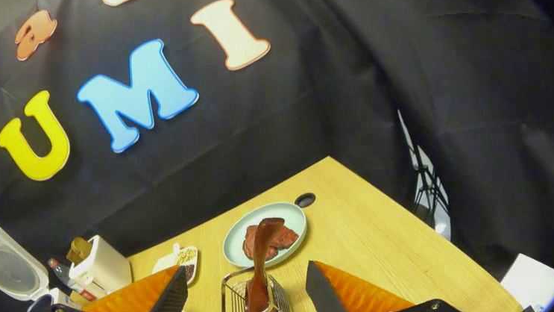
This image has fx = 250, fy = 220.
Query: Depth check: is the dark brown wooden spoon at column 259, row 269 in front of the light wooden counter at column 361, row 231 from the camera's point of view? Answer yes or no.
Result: yes
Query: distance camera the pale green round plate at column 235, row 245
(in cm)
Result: It's 51 centimeters away.
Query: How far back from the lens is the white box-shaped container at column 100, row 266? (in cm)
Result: Depth: 42 centimeters.
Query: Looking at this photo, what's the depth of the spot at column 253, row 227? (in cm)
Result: It's roughly 53 centimeters from the lens.
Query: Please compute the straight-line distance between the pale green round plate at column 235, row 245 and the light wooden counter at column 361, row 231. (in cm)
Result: About 28 centimeters, straight-line.
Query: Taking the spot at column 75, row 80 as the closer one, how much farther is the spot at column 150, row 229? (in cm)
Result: Something like 18 centimeters.
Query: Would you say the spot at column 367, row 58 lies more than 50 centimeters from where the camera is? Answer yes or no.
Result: yes
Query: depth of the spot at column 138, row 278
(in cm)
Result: Around 52 centimeters.
